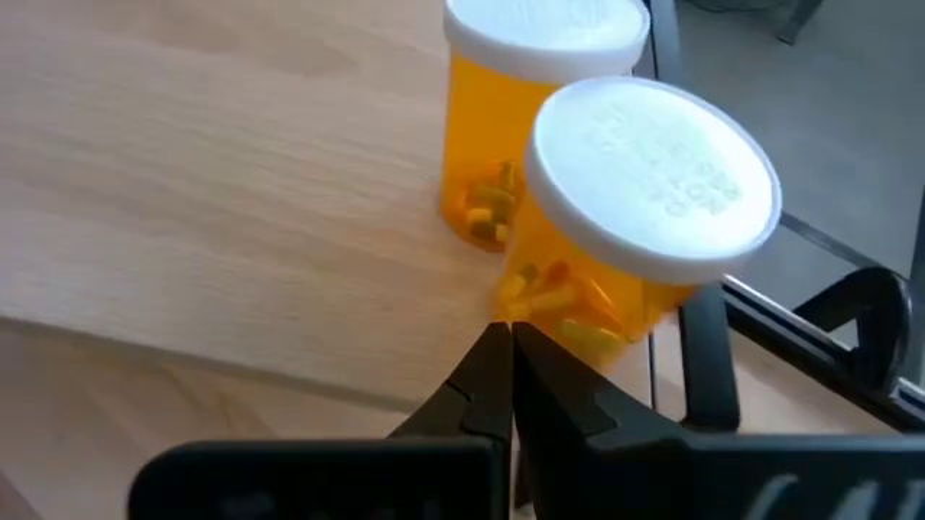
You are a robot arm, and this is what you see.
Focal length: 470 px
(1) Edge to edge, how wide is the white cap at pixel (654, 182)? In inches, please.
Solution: ~1.7 in
